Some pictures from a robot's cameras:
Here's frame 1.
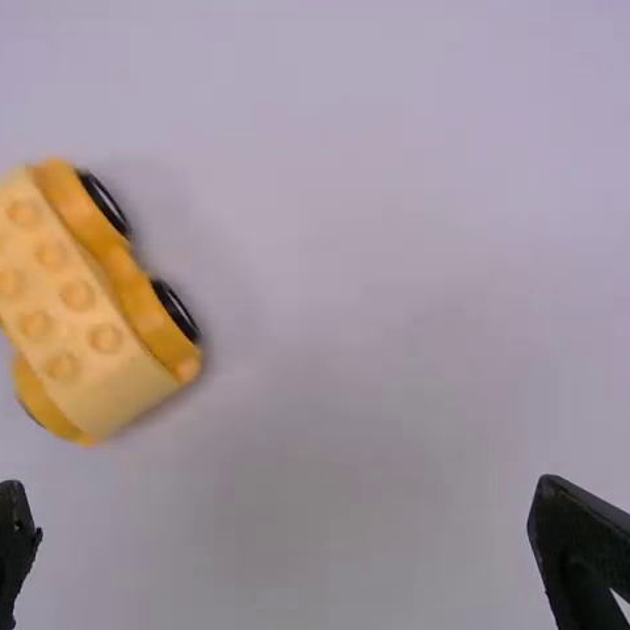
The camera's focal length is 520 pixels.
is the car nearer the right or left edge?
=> left
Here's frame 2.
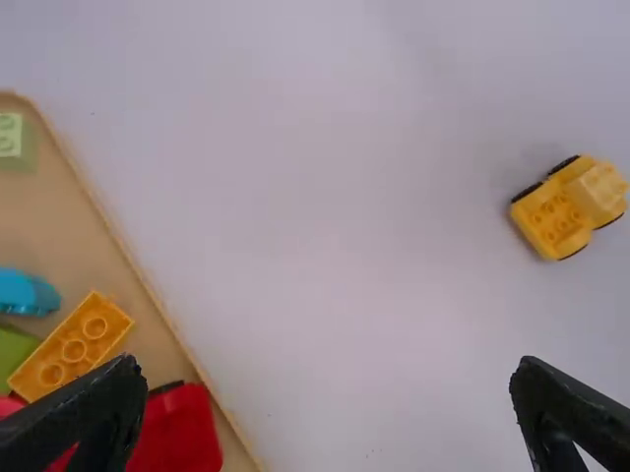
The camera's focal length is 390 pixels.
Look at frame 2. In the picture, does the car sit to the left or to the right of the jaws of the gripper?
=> right
